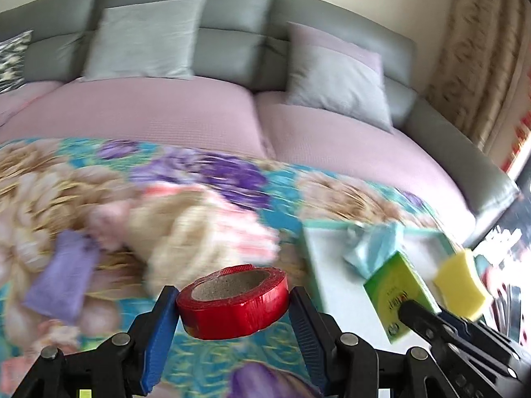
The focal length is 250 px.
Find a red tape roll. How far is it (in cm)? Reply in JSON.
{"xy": [233, 302], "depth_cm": 9.3}
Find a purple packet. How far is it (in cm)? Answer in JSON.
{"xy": [64, 278], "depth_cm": 19.6}
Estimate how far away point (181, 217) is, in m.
0.19
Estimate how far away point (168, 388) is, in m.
0.17
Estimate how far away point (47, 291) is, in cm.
18.2
